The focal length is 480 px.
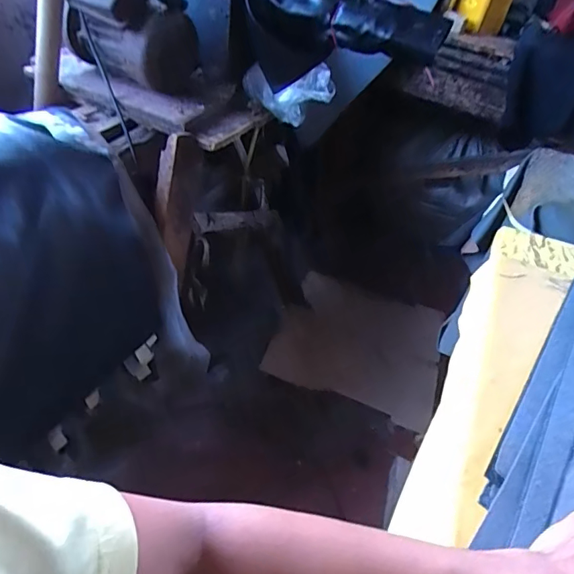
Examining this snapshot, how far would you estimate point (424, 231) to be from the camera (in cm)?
175.6

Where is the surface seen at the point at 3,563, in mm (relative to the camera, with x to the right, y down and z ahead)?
(-128, 124, 216)

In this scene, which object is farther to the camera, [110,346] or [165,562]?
[110,346]

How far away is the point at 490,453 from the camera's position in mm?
426

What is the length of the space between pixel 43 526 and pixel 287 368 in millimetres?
1240

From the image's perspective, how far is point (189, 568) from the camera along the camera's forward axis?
28.9 cm

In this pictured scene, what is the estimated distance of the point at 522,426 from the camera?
1.474 feet

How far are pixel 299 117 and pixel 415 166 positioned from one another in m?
0.694

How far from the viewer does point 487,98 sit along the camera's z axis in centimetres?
141.3

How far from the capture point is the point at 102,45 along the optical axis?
92.2 centimetres

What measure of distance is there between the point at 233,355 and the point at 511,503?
3.699ft

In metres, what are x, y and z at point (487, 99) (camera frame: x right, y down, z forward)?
(0.593, -0.553, 1.416)

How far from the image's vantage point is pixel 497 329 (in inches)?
21.91

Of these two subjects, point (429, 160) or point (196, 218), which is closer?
point (196, 218)

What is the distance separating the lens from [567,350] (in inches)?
20.29

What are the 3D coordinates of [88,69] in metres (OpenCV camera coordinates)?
(-0.416, -0.457, 1.007)

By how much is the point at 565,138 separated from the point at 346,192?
27.28 inches

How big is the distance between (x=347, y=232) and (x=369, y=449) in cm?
86.1

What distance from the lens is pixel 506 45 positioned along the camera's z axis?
1.341 meters

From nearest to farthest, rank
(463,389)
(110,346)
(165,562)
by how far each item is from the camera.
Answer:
(165,562) → (463,389) → (110,346)

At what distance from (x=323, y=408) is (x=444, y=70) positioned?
989 millimetres

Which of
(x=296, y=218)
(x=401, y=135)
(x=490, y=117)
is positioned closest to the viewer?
(x=490, y=117)

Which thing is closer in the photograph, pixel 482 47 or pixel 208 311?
pixel 482 47
